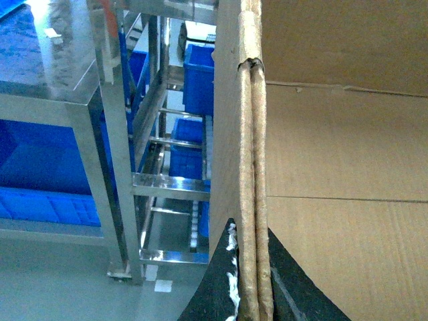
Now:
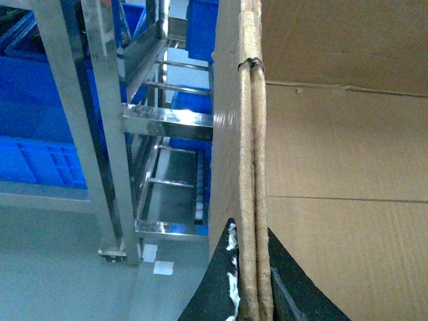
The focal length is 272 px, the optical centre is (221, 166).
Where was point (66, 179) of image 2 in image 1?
[84, 219]
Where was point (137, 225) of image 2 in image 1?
[141, 253]
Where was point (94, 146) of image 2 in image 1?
[109, 202]
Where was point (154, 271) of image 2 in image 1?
[155, 289]
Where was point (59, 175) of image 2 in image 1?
[78, 216]
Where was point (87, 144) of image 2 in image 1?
[104, 201]
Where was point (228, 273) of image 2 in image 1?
on the gripper
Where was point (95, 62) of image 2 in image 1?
[112, 151]
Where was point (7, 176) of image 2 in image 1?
[36, 217]
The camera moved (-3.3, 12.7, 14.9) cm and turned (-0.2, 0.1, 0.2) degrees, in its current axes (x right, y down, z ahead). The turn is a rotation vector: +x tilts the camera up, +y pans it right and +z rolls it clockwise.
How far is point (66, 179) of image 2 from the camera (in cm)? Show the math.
Same point in image 1: (84, 219)
Lens distortion: small
Corrected for the turn = (84, 219) rotated by (0.2, -0.1, -0.2) degrees = (84, 219)
Shift in y = 219 - 179 = 40 px
Pixels from centre = 219 - 166 = 53 px
Depth = (focal length × move down - pixels from centre × move ahead) / shift = (272 × 12.7 - 53 × 14.9) / 40 = (3454.4 - 789.7) / 40 = 2664.7 / 40 = 66.6 cm
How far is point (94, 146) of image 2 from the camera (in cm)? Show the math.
Same point in image 1: (109, 202)
Lens distortion: small
Corrected for the turn = (109, 202) rotated by (0.2, -0.1, -0.2) degrees = (109, 201)
Shift in y = 201 - 146 = 55 px
Pixels from centre = 201 - 166 = 35 px
Depth = (focal length × move down - pixels from centre × move ahead) / shift = (272 × 12.7 - 35 × 14.9) / 55 = (3454.4 - 521.5) / 55 = 2932.9 / 55 = 53.3 cm
